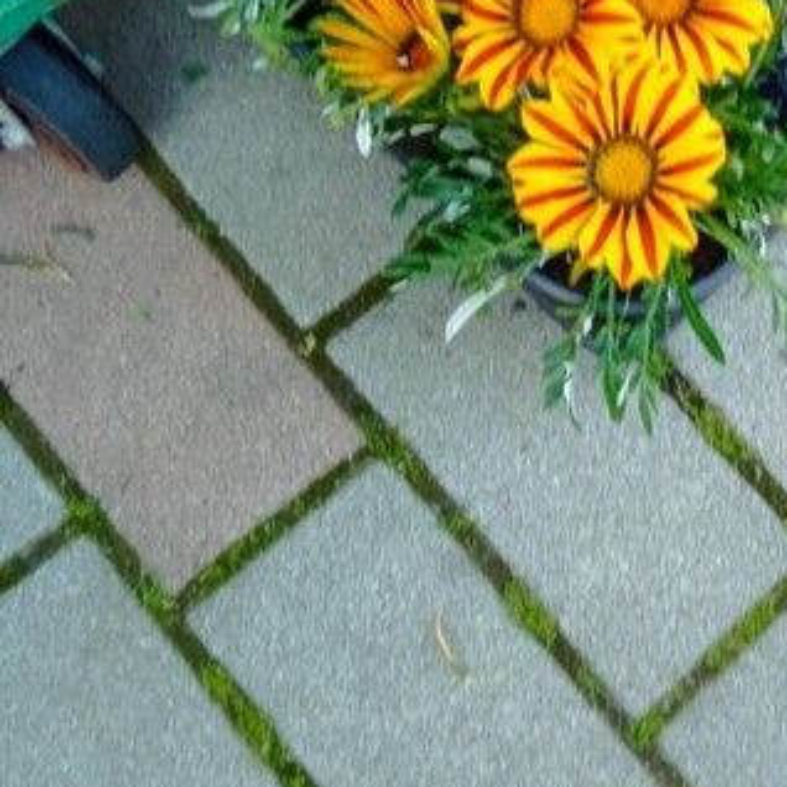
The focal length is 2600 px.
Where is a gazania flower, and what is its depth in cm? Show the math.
Position in the image: (619, 169)
Edge pixels: (577, 261), (669, 65)
Span in the image = √((669 - 577)² + (261 - 65)²) = 217 px
Actual span ≈ 7.8 cm
Depth = focal length · actual span / span in the image = 2600 · 7.8 / 217 = 93.5 cm
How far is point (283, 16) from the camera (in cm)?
105.2
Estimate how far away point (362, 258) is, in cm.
116.8
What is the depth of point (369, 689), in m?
1.094
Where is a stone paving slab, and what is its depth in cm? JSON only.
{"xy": [436, 709], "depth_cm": 109.4}
